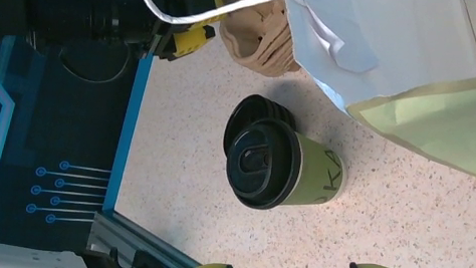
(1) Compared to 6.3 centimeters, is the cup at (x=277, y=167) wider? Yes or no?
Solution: yes
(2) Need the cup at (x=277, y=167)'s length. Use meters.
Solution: approximately 0.123 meters
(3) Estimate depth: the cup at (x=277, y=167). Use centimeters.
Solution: approximately 35.1 centimeters
